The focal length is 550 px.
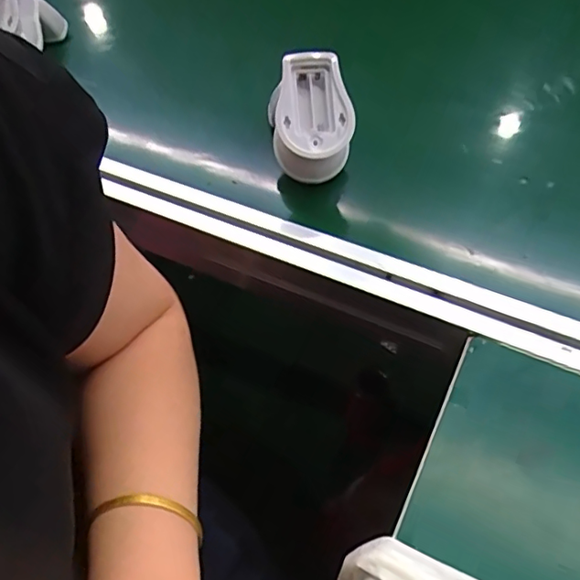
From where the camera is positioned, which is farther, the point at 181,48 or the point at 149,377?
the point at 181,48

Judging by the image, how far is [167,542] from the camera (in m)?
0.280

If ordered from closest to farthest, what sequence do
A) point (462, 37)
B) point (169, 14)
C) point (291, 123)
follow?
point (291, 123), point (462, 37), point (169, 14)

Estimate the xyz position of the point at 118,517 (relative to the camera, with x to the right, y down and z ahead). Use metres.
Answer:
(-0.088, 0.116, 0.281)

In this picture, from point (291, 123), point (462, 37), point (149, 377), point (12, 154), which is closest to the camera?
point (12, 154)

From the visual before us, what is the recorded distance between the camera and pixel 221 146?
3.533 feet

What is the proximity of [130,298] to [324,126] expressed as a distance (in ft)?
0.682

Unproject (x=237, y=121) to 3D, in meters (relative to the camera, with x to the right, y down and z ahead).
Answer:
(-0.098, -0.316, 1.032)

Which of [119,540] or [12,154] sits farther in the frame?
[119,540]

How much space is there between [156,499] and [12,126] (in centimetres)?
19.6

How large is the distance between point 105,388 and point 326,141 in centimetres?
25.3

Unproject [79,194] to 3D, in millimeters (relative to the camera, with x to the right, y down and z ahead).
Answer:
(-102, -46, 266)

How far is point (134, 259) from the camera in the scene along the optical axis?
0.369 m

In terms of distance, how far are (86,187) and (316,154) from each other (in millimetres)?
209

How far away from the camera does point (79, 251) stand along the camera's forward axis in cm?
27.4

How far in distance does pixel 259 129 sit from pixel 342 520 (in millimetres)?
688

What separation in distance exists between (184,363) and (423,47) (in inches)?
20.81

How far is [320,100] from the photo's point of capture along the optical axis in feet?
1.465

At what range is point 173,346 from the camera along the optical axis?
37.0 centimetres

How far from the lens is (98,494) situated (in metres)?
0.294

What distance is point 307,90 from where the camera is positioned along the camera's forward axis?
1.469 feet

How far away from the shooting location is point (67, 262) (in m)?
0.266

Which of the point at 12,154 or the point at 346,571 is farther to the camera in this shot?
the point at 346,571
